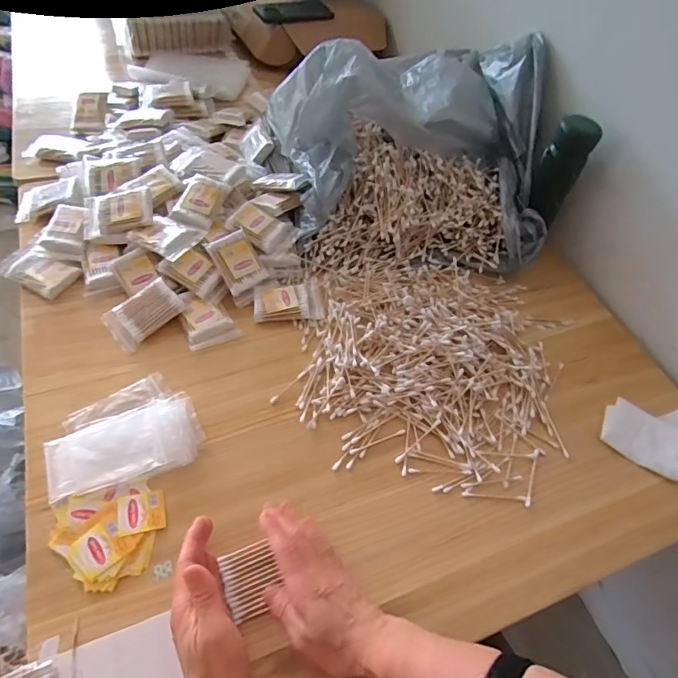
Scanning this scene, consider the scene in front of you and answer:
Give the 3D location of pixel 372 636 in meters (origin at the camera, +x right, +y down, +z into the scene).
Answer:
(0.025, 0.226, 0.355)

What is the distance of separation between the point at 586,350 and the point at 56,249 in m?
0.68

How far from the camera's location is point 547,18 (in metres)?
0.71

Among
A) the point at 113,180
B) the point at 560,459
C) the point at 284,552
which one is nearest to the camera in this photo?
the point at 284,552

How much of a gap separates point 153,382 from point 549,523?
17.45 inches

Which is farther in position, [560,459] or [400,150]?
[400,150]

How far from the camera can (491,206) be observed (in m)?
0.63

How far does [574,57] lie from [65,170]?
773 mm

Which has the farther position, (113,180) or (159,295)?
(113,180)

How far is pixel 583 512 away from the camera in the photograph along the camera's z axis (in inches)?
18.71

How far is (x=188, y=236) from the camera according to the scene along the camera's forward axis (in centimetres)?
58.9

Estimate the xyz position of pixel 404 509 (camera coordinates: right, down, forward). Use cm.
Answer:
(6.6, 17.3, 47.4)

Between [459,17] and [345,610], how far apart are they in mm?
948

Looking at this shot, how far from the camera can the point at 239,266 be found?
587 millimetres

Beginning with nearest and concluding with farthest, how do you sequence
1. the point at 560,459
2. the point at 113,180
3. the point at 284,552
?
the point at 284,552 → the point at 560,459 → the point at 113,180

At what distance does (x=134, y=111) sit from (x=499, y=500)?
780 mm

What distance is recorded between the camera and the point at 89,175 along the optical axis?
0.64 meters

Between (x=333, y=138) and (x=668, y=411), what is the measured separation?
1.764 feet

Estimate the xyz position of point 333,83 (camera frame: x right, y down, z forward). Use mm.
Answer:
(-7, -330, 605)

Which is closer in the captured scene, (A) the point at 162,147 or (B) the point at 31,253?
(B) the point at 31,253

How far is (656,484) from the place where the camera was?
0.49m

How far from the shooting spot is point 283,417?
0.52m

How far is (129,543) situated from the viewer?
1.402 feet
